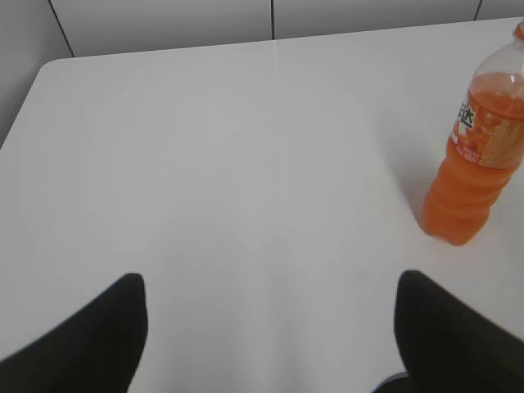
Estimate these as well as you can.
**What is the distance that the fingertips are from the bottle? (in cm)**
28.2

